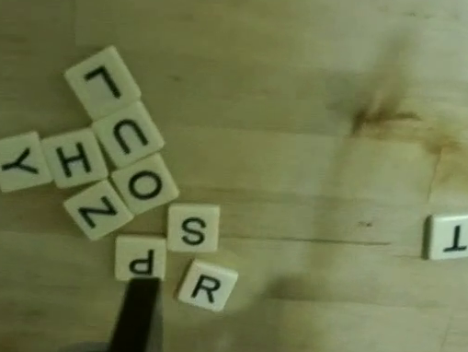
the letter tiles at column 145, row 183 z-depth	23.6 centimeters
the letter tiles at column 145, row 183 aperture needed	2.0 centimeters
